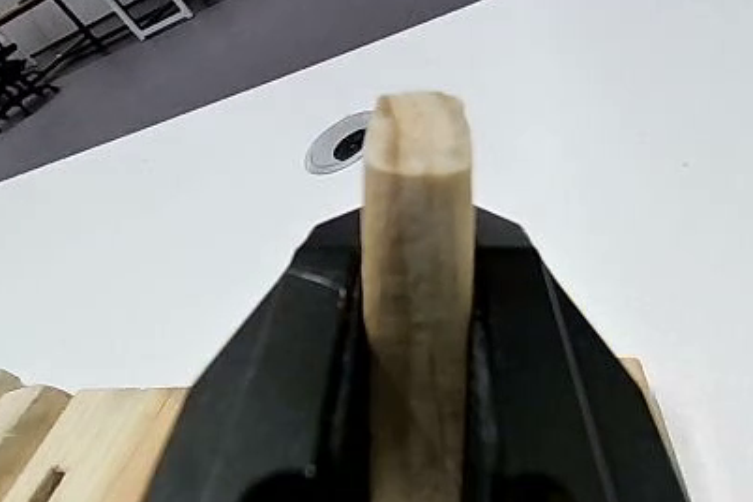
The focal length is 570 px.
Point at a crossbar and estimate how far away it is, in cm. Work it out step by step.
Location: (416, 313)
Opposite edges: (368, 342), (467, 342)
Size in the image = 467 - 368 = 99 px
Real size ≈ 1.2 cm
Depth = focal length × real size / size in the image = 570 × 1.2 / 99 = 6.9 cm
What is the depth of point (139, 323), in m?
0.32
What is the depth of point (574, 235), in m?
0.22
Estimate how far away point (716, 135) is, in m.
0.22
